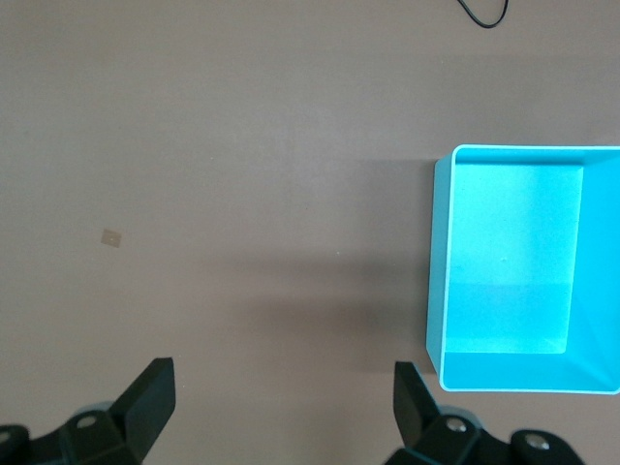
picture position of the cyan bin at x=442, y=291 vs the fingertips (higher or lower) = higher
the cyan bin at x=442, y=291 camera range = 500 mm
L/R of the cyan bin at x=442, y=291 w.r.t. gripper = right
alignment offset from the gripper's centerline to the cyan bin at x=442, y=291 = 188 mm to the right, 55 mm down
